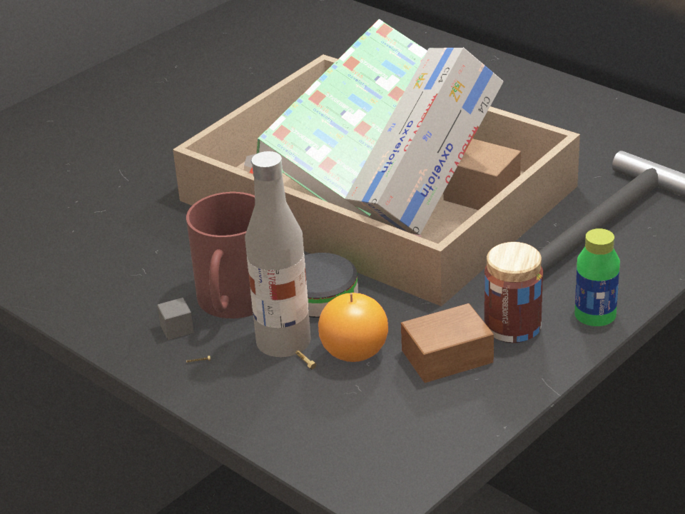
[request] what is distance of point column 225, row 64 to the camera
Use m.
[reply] 2.15 m
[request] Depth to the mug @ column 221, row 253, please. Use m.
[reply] 1.58 m
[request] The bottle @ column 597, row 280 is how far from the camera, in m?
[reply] 1.56 m
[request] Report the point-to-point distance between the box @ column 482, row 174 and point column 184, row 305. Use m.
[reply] 0.40 m
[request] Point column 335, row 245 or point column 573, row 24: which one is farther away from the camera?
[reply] point column 573, row 24
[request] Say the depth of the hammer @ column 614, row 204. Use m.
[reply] 1.74 m
